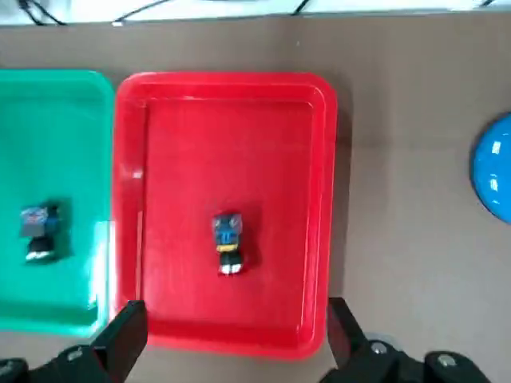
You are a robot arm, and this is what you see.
* **object width the red tray at (210, 144):** 10 inches
* **the green tray at (56, 112) ↔ the red tray at (210, 144) distance:** 8 inches
